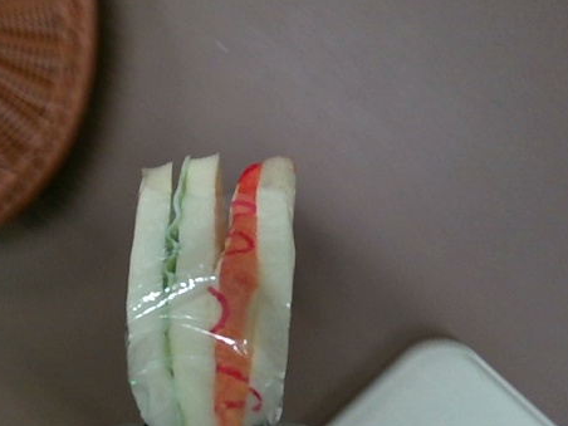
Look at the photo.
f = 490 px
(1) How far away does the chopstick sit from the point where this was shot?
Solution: I don't see the chopstick anywhere in the frame.
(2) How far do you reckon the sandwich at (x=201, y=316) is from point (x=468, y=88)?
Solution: 27 cm
